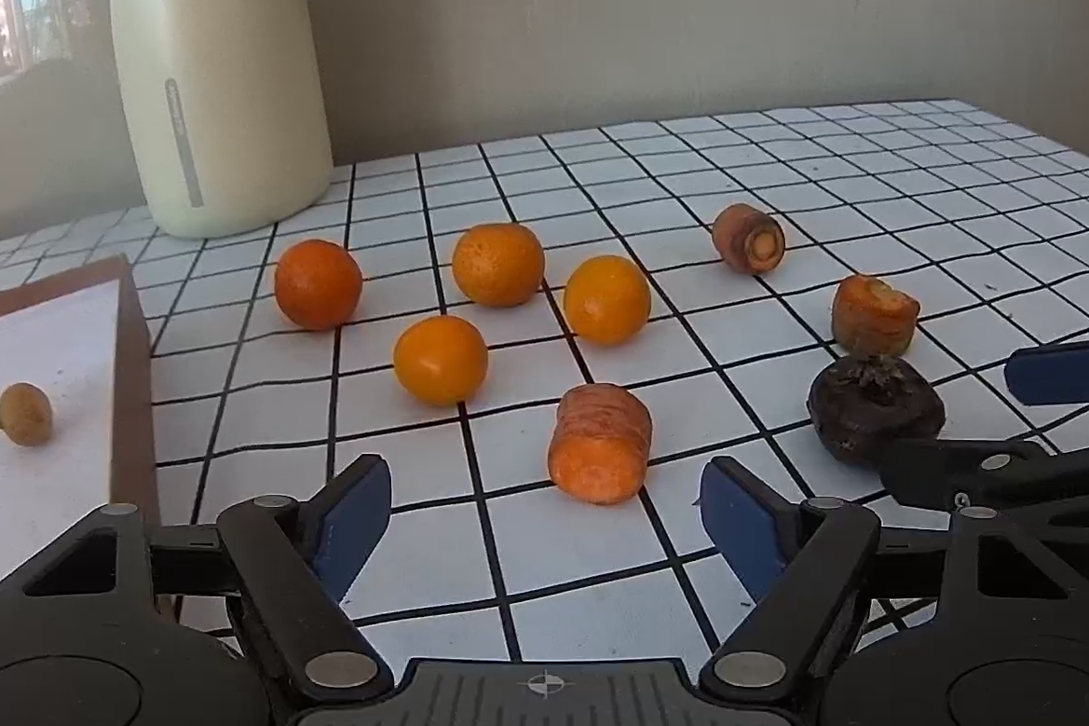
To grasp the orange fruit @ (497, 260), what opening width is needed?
Approx. 4.0 centimetres
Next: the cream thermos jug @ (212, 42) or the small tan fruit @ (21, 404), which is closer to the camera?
The small tan fruit
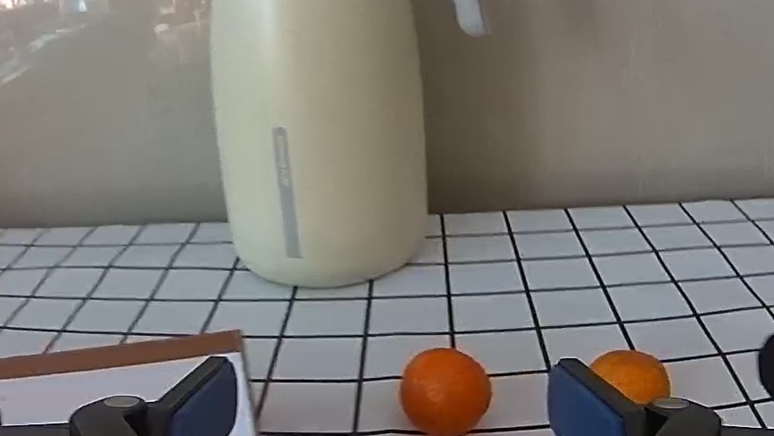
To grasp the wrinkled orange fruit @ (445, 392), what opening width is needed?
Approx. 3.9 centimetres
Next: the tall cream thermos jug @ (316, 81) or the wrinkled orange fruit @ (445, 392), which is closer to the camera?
The wrinkled orange fruit
